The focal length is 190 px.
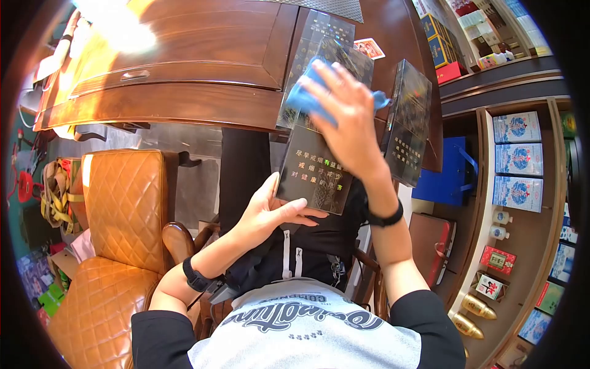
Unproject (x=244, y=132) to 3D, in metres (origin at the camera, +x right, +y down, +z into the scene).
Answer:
(-0.110, -0.117, 0.399)

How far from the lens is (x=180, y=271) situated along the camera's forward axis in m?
0.25

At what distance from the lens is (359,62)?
0.26 meters

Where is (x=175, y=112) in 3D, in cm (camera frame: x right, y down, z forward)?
(-20.0, -12.1, 25.4)

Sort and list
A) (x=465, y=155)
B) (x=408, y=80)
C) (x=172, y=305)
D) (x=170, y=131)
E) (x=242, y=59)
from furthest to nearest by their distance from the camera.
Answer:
(x=170, y=131)
(x=465, y=155)
(x=408, y=80)
(x=242, y=59)
(x=172, y=305)

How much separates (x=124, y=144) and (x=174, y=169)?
679 millimetres

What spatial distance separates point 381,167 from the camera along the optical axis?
240 millimetres

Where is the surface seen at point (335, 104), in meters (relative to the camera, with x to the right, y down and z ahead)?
(0.051, -0.099, 0.214)

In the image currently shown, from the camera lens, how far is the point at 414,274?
0.24m

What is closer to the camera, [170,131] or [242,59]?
[242,59]

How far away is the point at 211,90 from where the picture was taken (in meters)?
0.26

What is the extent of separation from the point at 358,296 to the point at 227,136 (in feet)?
4.21

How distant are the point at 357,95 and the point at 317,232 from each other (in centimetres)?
36.9

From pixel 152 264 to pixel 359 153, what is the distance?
0.71 metres

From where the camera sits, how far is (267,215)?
240 millimetres

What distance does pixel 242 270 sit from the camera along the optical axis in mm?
368

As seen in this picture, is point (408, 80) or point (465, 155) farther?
point (465, 155)

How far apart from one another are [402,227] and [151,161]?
2.187ft

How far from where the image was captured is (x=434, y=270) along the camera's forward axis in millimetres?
720

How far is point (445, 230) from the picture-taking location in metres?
0.72

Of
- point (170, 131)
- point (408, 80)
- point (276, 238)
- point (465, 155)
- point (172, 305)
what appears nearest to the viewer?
point (172, 305)

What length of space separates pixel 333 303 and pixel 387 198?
0.18m

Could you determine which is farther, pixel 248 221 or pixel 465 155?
pixel 465 155
